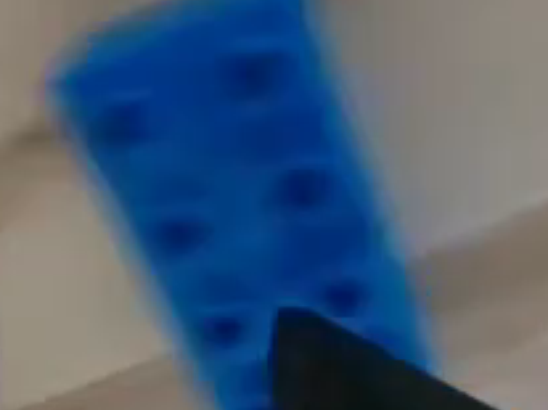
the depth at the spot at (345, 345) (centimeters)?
10 centimeters
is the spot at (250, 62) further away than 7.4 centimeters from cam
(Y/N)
Y
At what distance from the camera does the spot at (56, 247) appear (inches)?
6 inches
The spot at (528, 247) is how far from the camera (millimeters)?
153 millimeters
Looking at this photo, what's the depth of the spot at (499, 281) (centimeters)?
16 centimeters
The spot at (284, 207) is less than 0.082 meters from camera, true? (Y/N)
N
